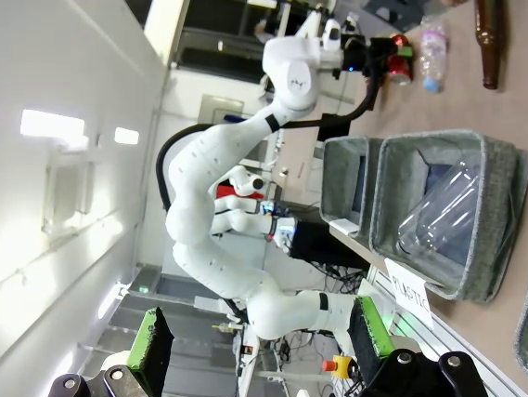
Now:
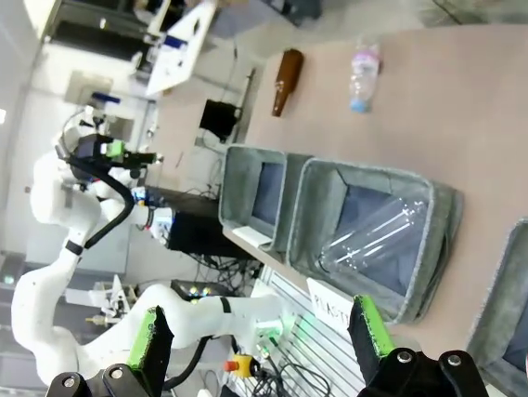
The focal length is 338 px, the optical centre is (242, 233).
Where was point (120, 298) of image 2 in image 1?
[245, 306]
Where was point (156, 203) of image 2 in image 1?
[281, 214]
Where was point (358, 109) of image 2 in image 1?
[432, 89]
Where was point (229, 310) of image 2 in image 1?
[327, 306]
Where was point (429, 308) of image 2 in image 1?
[501, 284]
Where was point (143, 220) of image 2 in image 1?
[266, 229]
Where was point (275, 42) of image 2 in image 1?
hidden
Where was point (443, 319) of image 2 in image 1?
[515, 296]
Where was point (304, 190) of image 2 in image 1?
[384, 171]
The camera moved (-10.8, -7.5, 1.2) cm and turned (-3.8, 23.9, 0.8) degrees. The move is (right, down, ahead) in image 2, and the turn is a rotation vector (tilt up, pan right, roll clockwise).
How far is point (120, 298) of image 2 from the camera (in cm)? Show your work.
In image 1: (245, 306)
Lens distortion: too large to triangulate
Depth by eye ≈ 208.2 cm
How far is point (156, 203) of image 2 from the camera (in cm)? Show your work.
In image 1: (281, 214)
Lens distortion: small
Corrected for the turn = (281, 214) rotated by (3.8, -23.9, -0.8) degrees = (136, 190)
Shift in x = 136 - 156 = -20 px
Pixels from centre = 136 - 242 = -106 px
Depth = (focal length · move right - pixels from centre · move ahead) / shift = (338 · (-10.8) - (-106) · 1.2) / (-20) = (-3650.4 - (-127.2)) / (-20) = -3523.2 / (-20) = 176.2 cm
